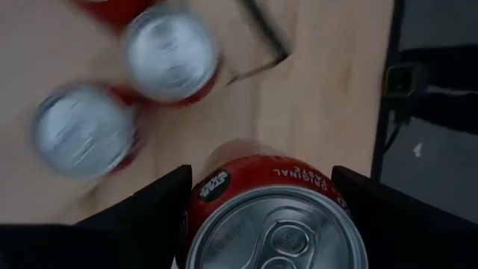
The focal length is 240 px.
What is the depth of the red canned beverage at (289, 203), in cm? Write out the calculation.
True size ≈ 5.0 cm
Opposite edges: (190, 203), (345, 203)
Size in the image = 345 - 190 = 155 px
Distance from the camera = focal length · true size / size in the image = 240 · 5.0 / 155 = 7.7 cm
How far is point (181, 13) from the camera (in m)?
0.143
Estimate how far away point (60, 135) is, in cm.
13.9
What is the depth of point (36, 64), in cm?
23.4
